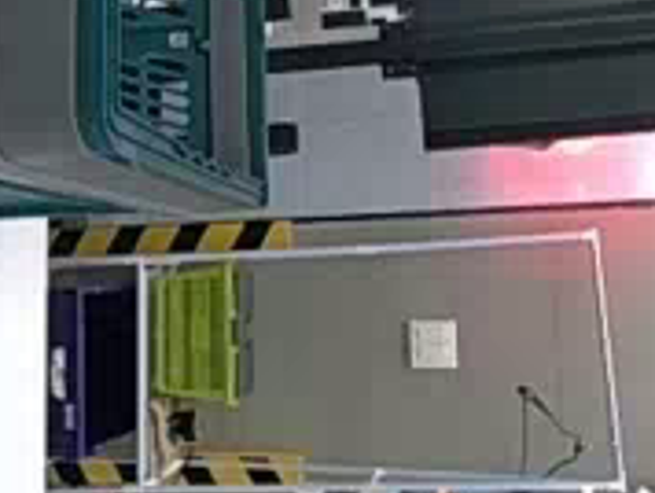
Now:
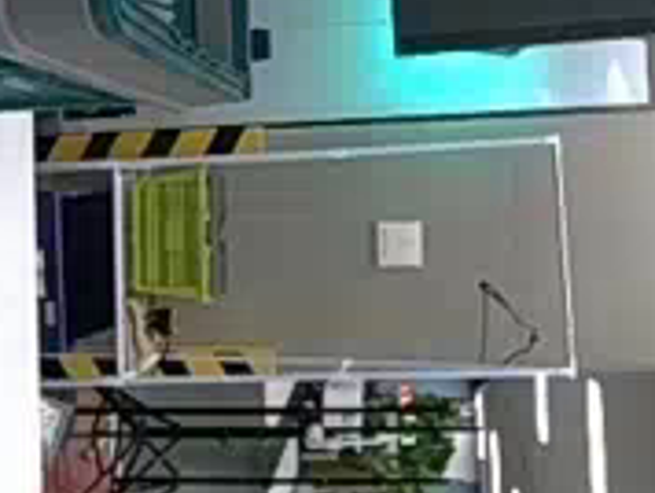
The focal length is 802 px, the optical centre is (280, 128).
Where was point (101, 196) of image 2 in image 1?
[124, 293]
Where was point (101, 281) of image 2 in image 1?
[122, 383]
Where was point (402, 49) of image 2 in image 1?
[432, 144]
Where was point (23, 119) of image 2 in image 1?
[36, 224]
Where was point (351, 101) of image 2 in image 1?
[380, 194]
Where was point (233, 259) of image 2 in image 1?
[259, 359]
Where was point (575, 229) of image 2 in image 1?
[618, 330]
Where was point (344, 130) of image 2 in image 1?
[373, 225]
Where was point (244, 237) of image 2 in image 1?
[271, 335]
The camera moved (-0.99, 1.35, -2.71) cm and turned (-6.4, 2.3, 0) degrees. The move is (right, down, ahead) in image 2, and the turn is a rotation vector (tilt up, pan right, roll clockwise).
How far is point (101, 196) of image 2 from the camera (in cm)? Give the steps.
Same point in image 1: (124, 293)
Lens distortion: small
With the camera's turn undone = (124, 293) rotated by (6.4, -2.3, 0) degrees = (93, 202)
Shift in x = 93 − 101 = -8 px, too small to triangulate
Depth ≈ 220.8 cm
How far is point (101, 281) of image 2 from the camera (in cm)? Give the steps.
Same point in image 1: (122, 383)
Lens distortion: small
With the camera's turn undone = (122, 383) rotated by (6.4, -2.3, 0) degrees = (93, 289)
Shift in x = 93 − 101 = -8 px, too small to triangulate
Depth ≈ 213.5 cm
